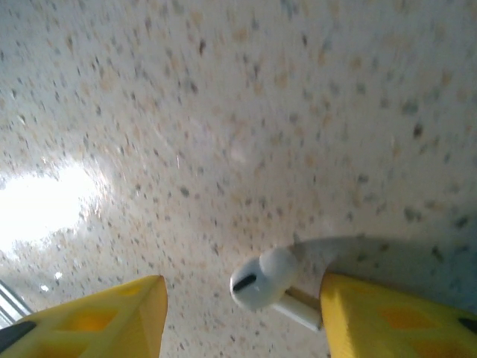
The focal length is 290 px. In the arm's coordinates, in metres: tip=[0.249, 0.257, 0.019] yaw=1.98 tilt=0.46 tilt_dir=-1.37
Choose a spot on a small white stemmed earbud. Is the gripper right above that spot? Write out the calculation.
Small white stemmed earbud: pixel (261, 283)
Spot straight below the gripper: (243, 290)
Gap right in the picture: about 0.005 m
Gap up in the picture: about 0.004 m
Picture right, in the arm's axes = (cos(yaw), sin(yaw)) = (cos(1.98), sin(1.98)) = (-0.398, 0.917)
Picture up, in the arm's axes = (-sin(yaw), cos(yaw)) = (-0.917, -0.398)
Move = gap right * picture right + gap up * picture up = 0.005 * (-0.398, 0.917) + 0.004 * (-0.917, -0.398) = (-0.006, 0.003) m
Target = tip + move = (0.249, 0.257) + (-0.006, 0.003) = (0.243, 0.260) m
Distance to move = sqrt((-0.006)^2 + 0.003^2) = 0.007 m
Lined up (within 0.02 m)? 0.007 < 0.02, so yes
